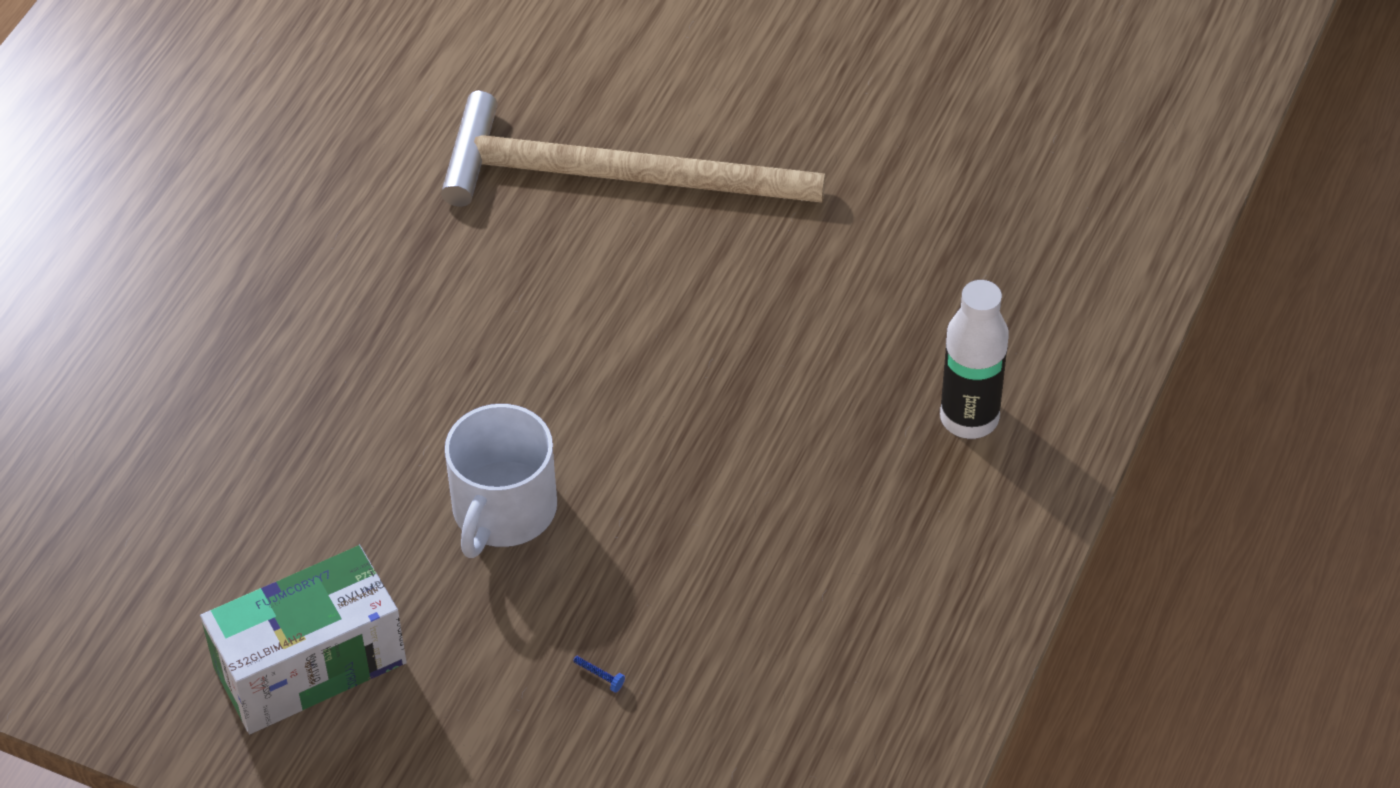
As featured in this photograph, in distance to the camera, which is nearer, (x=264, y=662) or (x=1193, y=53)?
(x=264, y=662)

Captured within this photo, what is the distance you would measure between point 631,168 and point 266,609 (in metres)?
0.550

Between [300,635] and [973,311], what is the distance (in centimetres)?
56.1

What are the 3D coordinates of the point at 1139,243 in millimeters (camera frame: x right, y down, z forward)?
(368, -126, 2521)

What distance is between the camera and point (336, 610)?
7.266 ft

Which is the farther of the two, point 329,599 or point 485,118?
point 485,118

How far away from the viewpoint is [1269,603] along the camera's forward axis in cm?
319.2

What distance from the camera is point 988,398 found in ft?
7.743

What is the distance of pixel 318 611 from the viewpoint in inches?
87.18

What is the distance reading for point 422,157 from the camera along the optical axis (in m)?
2.589

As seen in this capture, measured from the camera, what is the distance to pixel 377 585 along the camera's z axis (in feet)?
7.310

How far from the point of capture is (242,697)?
2.196 metres

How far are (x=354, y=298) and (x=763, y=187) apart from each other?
35.6 centimetres

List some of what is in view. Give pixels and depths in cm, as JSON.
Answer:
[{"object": "bottle", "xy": [974, 363], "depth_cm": 232.2}, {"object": "mug", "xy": [500, 477], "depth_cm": 237.4}]

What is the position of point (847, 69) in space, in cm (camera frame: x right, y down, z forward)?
(13.0, -28.6, 264.7)

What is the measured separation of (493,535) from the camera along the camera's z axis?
2.327 metres

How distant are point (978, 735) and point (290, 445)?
0.599 metres

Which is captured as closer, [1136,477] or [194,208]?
[194,208]
